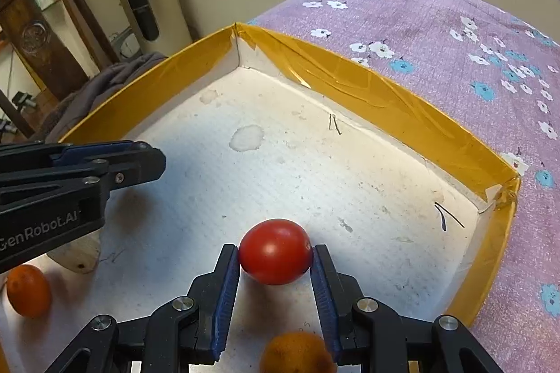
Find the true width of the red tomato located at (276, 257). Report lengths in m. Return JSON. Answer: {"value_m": 0.031}
